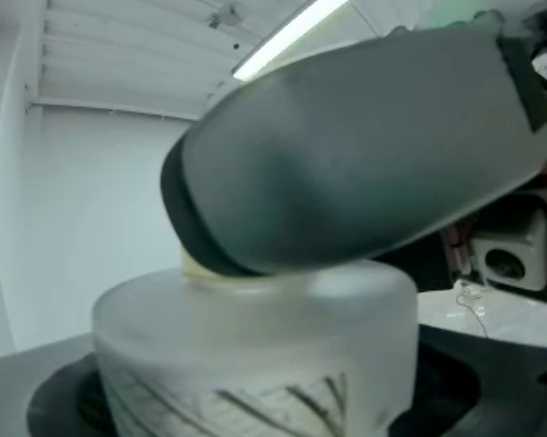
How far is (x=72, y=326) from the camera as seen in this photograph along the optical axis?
151.9cm

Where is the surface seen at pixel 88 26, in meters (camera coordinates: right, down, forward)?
(-1.357, -1.419, 1.161)

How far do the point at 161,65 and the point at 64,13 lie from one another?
0.988 m

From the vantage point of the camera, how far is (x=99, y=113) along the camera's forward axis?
76.90 inches

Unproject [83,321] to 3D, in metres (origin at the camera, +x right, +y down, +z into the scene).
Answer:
(-1.567, 0.896, 1.593)

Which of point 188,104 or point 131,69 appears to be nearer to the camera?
point 131,69

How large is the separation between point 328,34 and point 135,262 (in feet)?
9.599

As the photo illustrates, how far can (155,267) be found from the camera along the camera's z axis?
2.143 m

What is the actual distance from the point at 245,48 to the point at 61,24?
1.596 meters

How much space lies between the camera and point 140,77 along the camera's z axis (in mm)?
1913

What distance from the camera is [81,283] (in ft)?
5.436

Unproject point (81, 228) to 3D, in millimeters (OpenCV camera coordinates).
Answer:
(-1667, 106, 1739)

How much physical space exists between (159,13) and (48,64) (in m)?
1.076

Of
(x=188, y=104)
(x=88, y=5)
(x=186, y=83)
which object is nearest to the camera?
(x=88, y=5)

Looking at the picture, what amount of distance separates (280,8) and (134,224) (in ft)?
7.705

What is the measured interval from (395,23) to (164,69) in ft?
7.933

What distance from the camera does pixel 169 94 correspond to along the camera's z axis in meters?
2.326

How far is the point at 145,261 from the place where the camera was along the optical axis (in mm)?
2088

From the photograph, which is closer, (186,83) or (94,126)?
(94,126)

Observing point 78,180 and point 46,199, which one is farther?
point 78,180

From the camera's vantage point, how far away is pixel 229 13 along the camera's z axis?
1.216m

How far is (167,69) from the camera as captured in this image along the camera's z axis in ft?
6.383

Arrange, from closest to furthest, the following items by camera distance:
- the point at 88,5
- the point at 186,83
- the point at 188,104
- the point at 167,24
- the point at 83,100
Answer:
the point at 88,5 < the point at 167,24 < the point at 83,100 < the point at 186,83 < the point at 188,104
